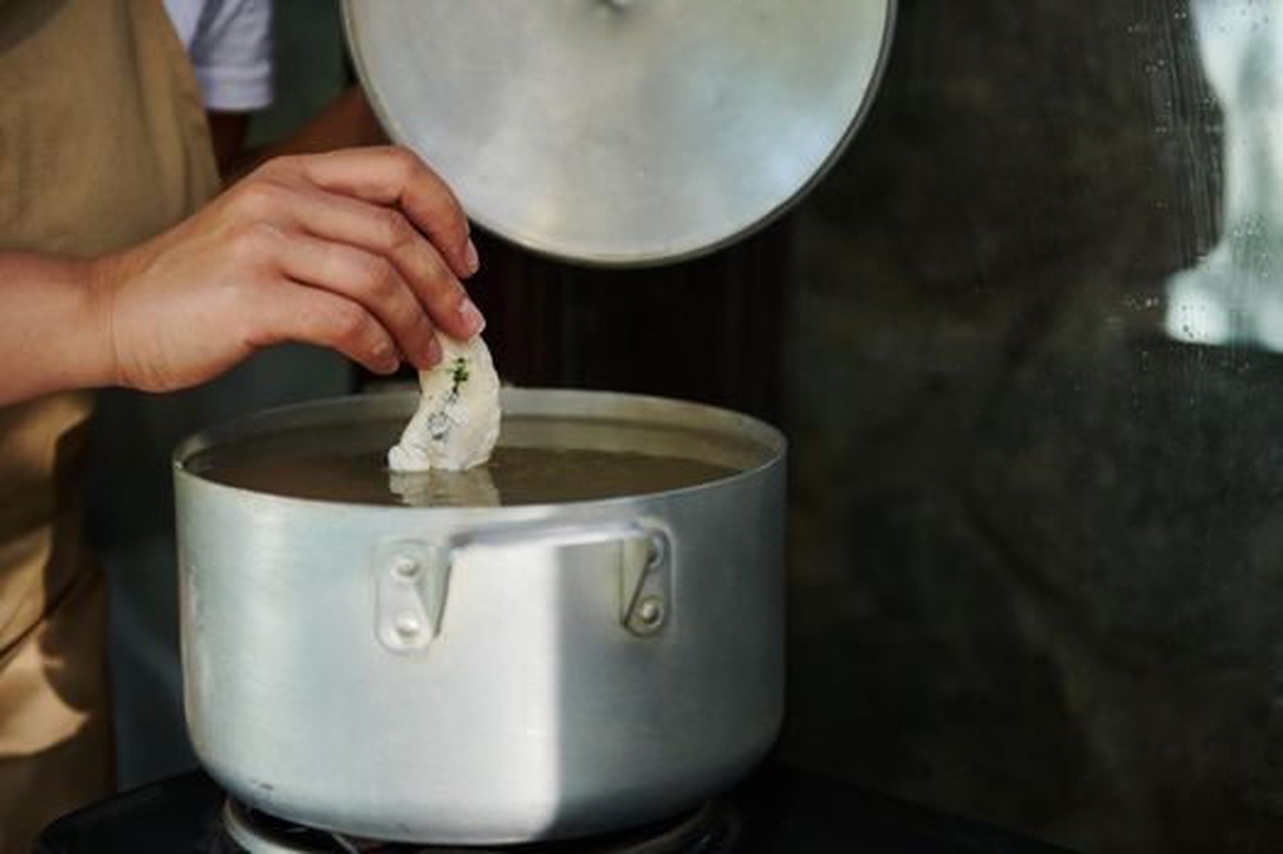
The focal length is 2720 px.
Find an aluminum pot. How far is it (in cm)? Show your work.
Pixel: (489, 635)
Endpoints: (186, 660), (781, 611)
Size in the image = √((781 - 186)² + (660 - 611)²) = 597 px
True size ≈ 22.5 cm
Distance = focal length · true size / size in the image = 2720 · 22.5 / 597 = 102.5 cm
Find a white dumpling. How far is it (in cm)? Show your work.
Pixel: (452, 411)
Endpoints: (428, 469), (481, 340)
Size in the image = √((481 - 428)² + (469 - 340)²) = 139 px
True size ≈ 6.0 cm
Distance = focal length · true size / size in the image = 2720 · 6.0 / 139 = 117.4 cm
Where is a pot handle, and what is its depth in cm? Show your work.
Pixel: (435, 562)
Endpoints: (376, 589), (671, 562)
Size in the image = √((671 - 376)² + (589 - 562)²) = 296 px
True size ≈ 11.0 cm
Distance = focal length · true size / size in the image = 2720 · 11.0 / 296 = 101.1 cm
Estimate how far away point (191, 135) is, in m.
1.437
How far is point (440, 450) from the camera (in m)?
1.173
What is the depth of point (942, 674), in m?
1.439
